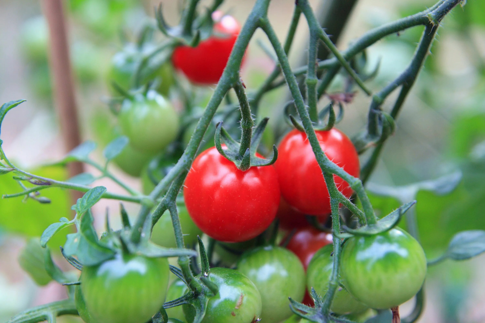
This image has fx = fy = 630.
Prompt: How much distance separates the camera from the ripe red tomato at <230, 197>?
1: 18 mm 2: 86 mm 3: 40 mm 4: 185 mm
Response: 4: 185 mm

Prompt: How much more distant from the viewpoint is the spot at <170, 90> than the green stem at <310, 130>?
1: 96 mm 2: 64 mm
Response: 1: 96 mm

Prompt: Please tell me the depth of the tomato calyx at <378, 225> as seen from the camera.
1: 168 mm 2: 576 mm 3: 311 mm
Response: 1: 168 mm

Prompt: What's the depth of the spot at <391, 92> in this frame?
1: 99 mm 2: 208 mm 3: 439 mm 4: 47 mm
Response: 2: 208 mm

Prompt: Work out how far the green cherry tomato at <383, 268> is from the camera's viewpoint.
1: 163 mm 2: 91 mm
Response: 1: 163 mm

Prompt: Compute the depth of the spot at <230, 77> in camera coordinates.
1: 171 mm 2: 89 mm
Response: 1: 171 mm

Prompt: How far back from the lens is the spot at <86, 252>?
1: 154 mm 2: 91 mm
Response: 1: 154 mm

